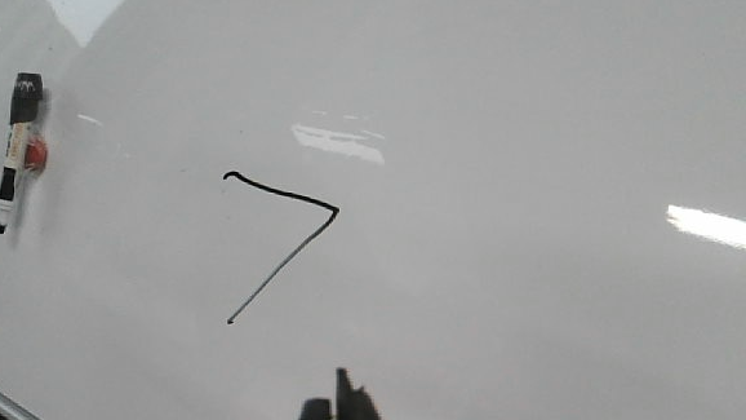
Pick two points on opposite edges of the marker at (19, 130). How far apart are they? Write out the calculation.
Actual span ~ 14.9 cm
Edge pixels: (0, 233), (31, 74)
Span in the image = sqrt((31 - 0)**2 + (233 - 74)**2) = 162 px
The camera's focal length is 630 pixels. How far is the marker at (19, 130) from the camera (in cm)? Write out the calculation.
Distance from the camera = focal length * actual span / span in the image = 630 * 14.9 / 162 = 57.9 cm
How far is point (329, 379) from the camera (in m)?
0.419
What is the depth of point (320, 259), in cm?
42.7
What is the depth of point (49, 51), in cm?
55.5
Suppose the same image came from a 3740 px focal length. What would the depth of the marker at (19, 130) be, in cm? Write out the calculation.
Distance from the camera = focal length * actual span / span in the image = 3740 * 14.9 / 162 = 344.0 cm
